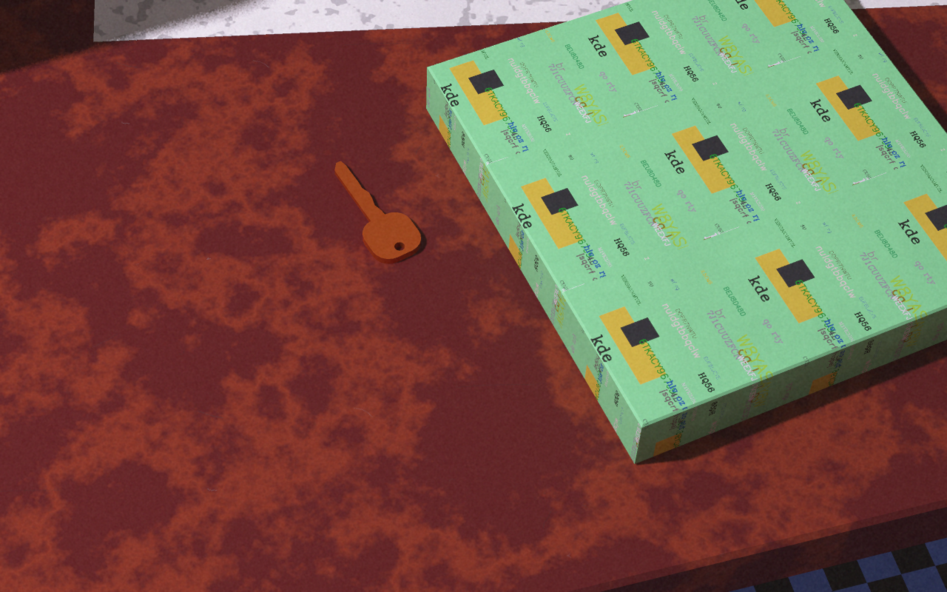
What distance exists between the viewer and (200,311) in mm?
721

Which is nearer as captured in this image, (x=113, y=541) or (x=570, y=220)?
(x=113, y=541)

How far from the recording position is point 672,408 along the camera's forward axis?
0.672 meters

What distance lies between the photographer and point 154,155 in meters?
0.762

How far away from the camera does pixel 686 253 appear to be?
0.710 meters

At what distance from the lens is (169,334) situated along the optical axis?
71.4 centimetres

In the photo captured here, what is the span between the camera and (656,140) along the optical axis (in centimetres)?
74.0

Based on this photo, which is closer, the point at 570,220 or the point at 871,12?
the point at 570,220

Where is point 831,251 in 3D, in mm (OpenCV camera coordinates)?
(130, -16, 713)

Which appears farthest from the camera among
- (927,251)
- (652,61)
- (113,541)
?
(652,61)

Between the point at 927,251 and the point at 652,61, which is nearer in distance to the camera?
the point at 927,251

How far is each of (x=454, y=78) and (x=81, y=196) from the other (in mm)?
150

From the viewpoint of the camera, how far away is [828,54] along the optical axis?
76.8cm

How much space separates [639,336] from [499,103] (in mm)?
117

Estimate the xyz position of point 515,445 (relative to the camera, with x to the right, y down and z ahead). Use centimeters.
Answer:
(1.5, 5.3, 69.2)

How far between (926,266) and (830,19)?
0.402 feet

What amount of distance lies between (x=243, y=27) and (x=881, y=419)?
302 mm

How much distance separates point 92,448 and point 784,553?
244 millimetres

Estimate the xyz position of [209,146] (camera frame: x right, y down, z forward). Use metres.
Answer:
(-0.103, -0.058, 0.765)

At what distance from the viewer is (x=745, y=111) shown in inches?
29.53

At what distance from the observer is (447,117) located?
75.6cm

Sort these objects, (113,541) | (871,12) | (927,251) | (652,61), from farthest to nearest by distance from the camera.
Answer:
(871,12) > (652,61) > (927,251) > (113,541)

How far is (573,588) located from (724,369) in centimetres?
9.3
